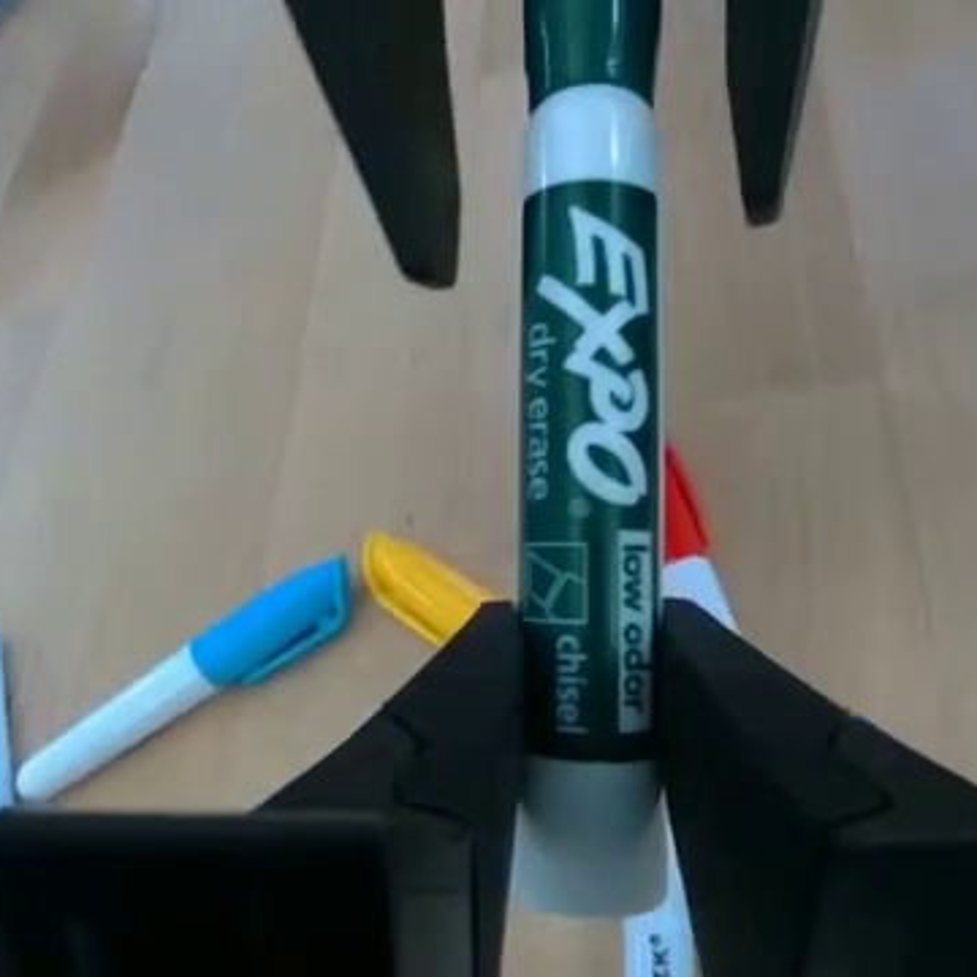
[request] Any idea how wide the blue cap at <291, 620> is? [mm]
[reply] 16
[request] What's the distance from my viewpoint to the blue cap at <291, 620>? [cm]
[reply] 18.9
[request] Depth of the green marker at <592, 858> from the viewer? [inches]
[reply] 3.7
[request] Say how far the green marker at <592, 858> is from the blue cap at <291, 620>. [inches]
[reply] 4.3
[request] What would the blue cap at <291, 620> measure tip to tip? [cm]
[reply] 3.6
